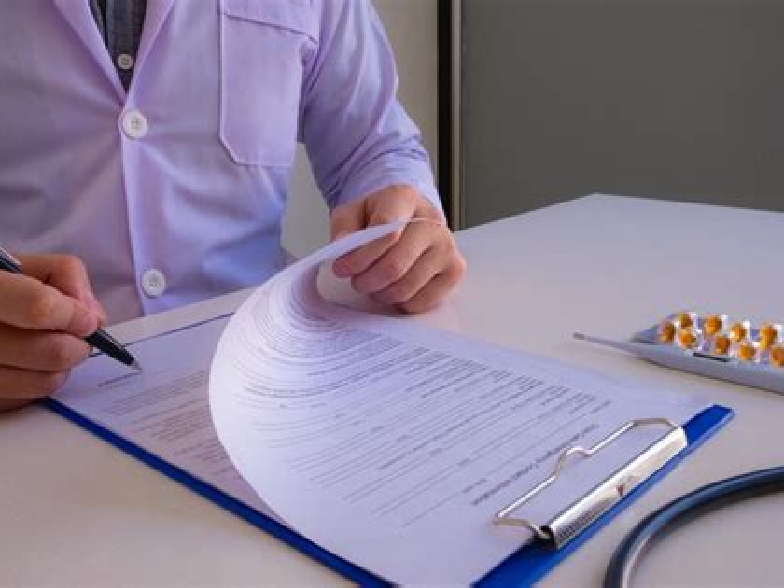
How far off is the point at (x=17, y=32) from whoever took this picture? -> 32 inches.
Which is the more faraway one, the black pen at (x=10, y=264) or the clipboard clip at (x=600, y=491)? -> The black pen.
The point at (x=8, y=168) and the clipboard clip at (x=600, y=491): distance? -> 20 inches.
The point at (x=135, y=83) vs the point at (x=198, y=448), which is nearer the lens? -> The point at (x=198, y=448).
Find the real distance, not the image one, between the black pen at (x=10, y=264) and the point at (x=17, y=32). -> 10 inches.
